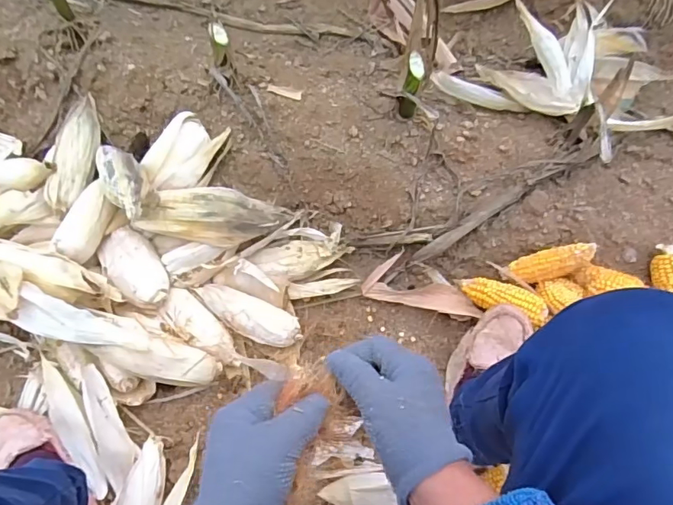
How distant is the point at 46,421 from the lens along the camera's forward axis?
2.007 ft

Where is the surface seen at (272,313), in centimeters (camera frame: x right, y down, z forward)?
(-9.8, 9.4, 73.8)

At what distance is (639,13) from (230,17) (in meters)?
0.866

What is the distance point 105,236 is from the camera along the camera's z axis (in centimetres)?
76.2

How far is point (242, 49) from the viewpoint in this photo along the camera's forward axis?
3.355 ft

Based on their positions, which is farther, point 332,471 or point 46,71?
point 46,71

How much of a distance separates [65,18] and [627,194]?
101.3cm

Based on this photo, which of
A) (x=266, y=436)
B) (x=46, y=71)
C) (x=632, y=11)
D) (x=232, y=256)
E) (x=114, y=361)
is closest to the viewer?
(x=266, y=436)

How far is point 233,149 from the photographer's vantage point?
0.831 meters

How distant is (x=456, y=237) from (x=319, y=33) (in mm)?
583

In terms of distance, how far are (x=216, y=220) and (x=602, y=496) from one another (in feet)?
1.843

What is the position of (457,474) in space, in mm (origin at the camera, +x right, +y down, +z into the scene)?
(76, 139, 302)

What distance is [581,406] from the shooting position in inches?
11.90

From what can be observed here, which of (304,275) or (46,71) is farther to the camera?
(46,71)

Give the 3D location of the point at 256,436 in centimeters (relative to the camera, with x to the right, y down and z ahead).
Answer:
(-5.0, 11.6, 30.5)

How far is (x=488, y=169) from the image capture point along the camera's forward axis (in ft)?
2.649

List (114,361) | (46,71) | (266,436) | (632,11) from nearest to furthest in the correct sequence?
(266,436)
(114,361)
(46,71)
(632,11)

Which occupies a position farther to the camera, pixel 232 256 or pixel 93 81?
pixel 93 81

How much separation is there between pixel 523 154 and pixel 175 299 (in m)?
0.613

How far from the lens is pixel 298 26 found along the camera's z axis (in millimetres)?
1061

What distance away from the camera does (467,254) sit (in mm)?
785

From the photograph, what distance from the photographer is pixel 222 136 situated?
0.824m

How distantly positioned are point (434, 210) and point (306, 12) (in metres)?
0.593
